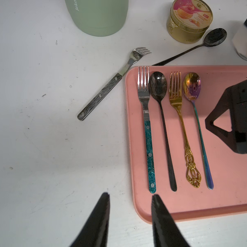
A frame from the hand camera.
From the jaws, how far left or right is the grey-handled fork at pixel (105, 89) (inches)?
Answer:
2.0 inches left or so.
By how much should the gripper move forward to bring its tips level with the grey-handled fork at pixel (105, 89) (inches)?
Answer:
8.0 inches.
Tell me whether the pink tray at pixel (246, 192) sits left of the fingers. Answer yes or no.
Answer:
No
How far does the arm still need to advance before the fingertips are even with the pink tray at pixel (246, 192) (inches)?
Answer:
The pink tray at pixel (246, 192): 4.1 inches.
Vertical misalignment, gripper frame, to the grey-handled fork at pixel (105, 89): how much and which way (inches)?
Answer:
I'd say 0.7 inches up.
